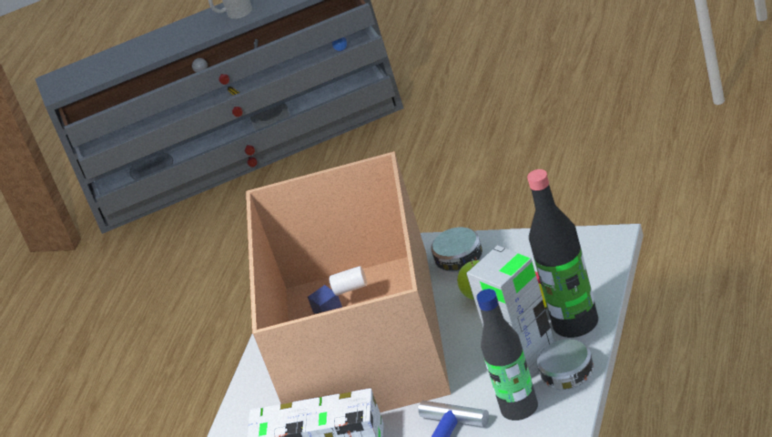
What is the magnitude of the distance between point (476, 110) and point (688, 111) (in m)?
0.59

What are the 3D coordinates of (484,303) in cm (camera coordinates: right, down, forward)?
(14.5, 12.5, 274.1)

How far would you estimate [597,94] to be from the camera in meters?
4.94

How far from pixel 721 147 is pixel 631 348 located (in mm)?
734

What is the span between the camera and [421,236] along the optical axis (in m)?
3.23

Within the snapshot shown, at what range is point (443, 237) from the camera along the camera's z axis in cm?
321.4

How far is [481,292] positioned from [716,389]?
4.447 feet

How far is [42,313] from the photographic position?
4808 mm

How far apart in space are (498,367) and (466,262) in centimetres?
40.6

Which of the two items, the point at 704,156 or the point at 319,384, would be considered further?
the point at 704,156

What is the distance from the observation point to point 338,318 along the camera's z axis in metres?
2.84

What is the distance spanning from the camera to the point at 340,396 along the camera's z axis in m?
2.89

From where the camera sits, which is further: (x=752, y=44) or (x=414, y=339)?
(x=752, y=44)

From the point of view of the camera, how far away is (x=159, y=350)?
179.64 inches

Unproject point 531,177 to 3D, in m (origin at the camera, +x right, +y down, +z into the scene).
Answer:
(0.221, -0.063, 2.832)

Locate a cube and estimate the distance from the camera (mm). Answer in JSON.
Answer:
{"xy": [324, 300], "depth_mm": 3149}

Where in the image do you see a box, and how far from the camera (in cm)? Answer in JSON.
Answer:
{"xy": [515, 299], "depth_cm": 284.5}

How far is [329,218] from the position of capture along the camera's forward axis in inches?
125.48

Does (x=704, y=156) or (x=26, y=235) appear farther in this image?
(x=26, y=235)
